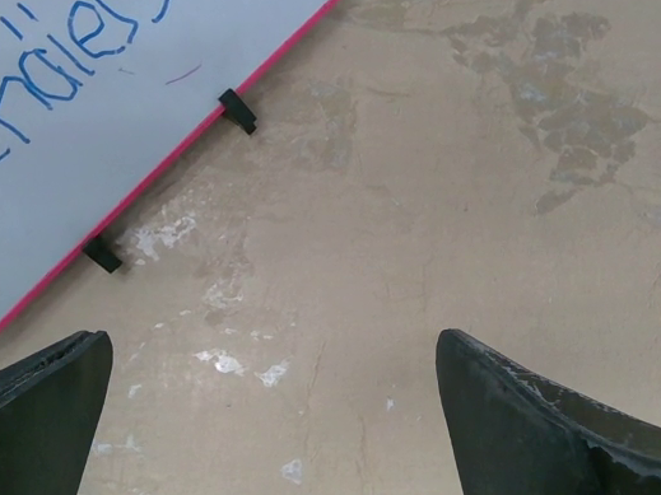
Which one's nearer, the spot at pixel (600,486) or the spot at pixel (142,232)?
Answer:
the spot at pixel (600,486)
distance from camera to the spot at pixel (144,199) (inches)?
Answer:
roughly 17.2 in
Guess how far the spot at pixel (468,252) is from the lens. [inches]
Answer:
roughly 16.5 in
Between the spot at pixel (611,148) and the spot at pixel (600,486), what's the distance (inches)?
Answer:
roughly 16.4 in
How far away from the viewer does the spot at pixel (261,82) sit (inches)?
Answer:
roughly 17.8 in
How far is the spot at pixel (261,82) located from the spot at pixel (525,243) (inches)?
Answer:
roughly 9.7 in
